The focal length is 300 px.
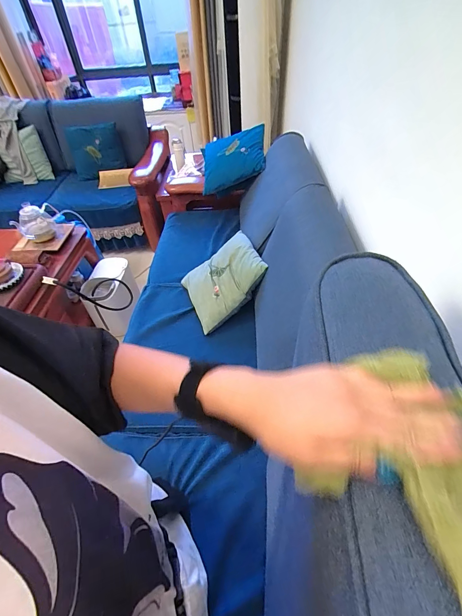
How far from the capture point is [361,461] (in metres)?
0.208

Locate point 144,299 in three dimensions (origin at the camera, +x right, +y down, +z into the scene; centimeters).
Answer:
(-39.7, -3.9, 136.6)

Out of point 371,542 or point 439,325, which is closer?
point 371,542

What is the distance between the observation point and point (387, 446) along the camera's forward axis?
20.6 centimetres

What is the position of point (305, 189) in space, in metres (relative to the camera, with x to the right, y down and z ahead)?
(0.252, -0.406, 1.011)

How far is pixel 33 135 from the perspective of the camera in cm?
213.7

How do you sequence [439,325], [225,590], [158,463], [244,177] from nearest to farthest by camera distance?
[439,325], [225,590], [158,463], [244,177]

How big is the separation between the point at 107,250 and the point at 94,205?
0.319 m

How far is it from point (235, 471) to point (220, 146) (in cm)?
160.6

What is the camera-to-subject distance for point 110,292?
155.6 centimetres

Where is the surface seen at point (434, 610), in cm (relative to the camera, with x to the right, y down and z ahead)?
(11.0, 16.4, 16.0)

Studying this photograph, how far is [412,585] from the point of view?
0.169 metres

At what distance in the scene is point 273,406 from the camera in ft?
0.785

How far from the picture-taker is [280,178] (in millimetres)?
1321

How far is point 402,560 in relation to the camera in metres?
0.178

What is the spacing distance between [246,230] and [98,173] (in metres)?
1.455

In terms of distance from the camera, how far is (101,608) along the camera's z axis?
18.6 centimetres

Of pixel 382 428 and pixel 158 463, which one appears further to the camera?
pixel 158 463

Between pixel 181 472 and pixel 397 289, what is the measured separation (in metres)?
0.808

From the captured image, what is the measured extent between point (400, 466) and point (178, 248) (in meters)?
1.533

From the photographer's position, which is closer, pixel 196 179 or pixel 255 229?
pixel 255 229

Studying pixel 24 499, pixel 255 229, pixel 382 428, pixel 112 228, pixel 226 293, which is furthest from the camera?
pixel 112 228

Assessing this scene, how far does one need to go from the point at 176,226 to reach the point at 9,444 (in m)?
1.659
